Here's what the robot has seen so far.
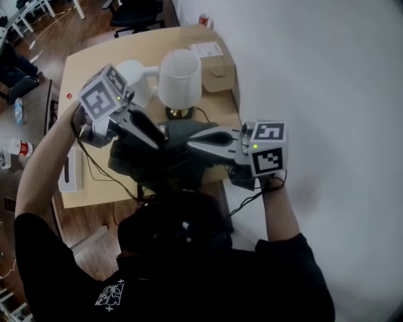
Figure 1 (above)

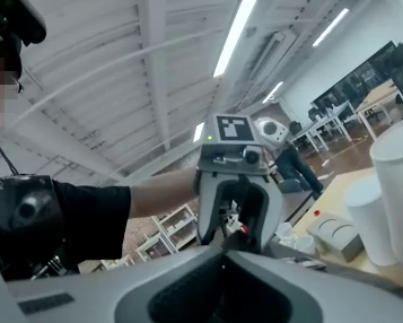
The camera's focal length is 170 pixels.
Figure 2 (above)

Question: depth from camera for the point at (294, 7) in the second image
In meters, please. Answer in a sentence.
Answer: The photo places the point at (294, 7) in the second image at a depth of 2.36 m.

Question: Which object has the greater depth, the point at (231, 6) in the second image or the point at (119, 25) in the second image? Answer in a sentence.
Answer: Of the point at (231, 6) in the second image and the point at (119, 25) in the second image, the more remote from the camera is the point at (231, 6) in the second image.

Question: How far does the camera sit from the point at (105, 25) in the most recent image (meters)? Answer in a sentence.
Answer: Seen from the camera, the point at (105, 25) in the most recent image lies at a depth of 1.41 m.

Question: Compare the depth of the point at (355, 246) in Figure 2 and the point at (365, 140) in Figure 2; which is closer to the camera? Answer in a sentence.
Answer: Between the point at (355, 246) in Figure 2 and the point at (365, 140) in Figure 2, the one closer to the camera is the point at (355, 246) in Figure 2.

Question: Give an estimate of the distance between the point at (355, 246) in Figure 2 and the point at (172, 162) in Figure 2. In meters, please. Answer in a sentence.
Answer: A string stretched from the point at (355, 246) in Figure 2 to the point at (172, 162) in Figure 2 would measure 4.45 m.

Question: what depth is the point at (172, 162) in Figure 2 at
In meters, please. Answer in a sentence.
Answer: In camera coordinates, the point at (172, 162) in Figure 2 has a depth of 4.62 m.

